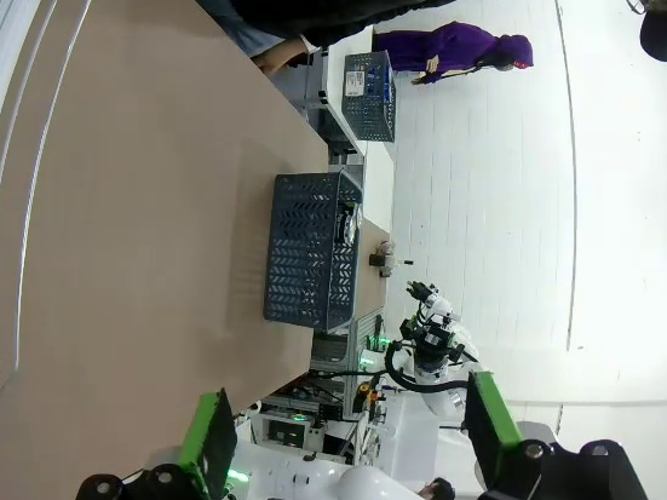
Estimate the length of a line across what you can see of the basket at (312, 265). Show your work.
Physical size ≈ 27.4 cm
Edges: (307, 326), (319, 175)
Size in pixels = √((319 - 307)² + (326 - 175)²) = 151 px
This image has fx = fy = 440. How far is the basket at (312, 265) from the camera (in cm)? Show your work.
Distance = focal length × physical size / size in pixels = 440 × 27.4 / 151 = 79.8 cm
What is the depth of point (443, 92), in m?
4.63
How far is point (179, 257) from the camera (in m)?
0.53
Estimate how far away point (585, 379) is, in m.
3.85
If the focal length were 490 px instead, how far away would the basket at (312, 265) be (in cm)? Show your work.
Distance = focal length × physical size / size in pixels = 490 × 27.4 / 151 = 88.9 cm
